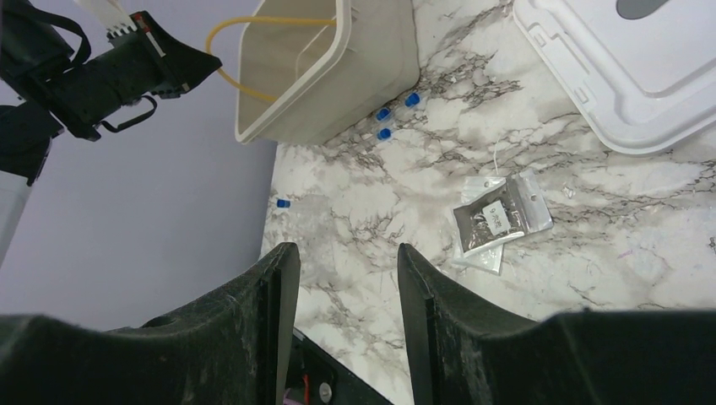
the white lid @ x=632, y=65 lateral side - Right
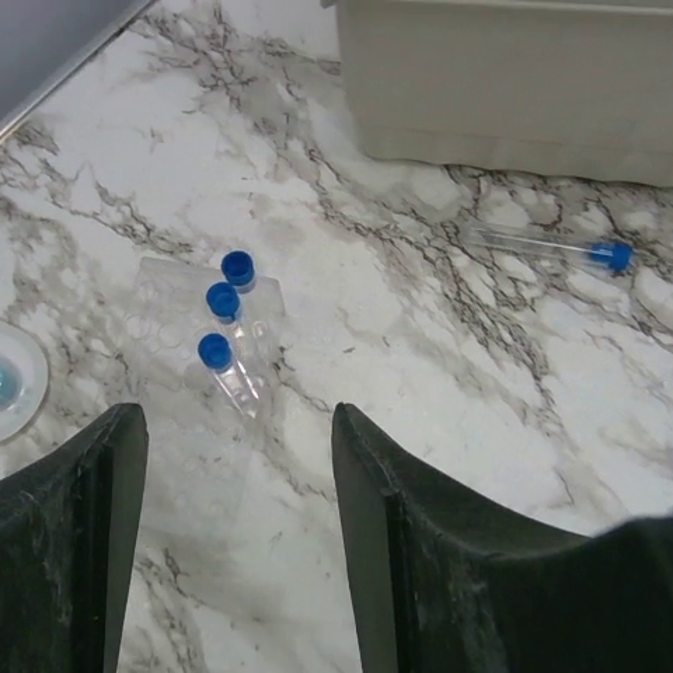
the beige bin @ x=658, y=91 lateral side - Right
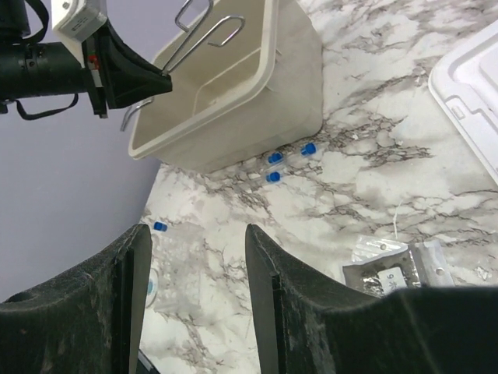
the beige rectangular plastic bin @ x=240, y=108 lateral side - Right
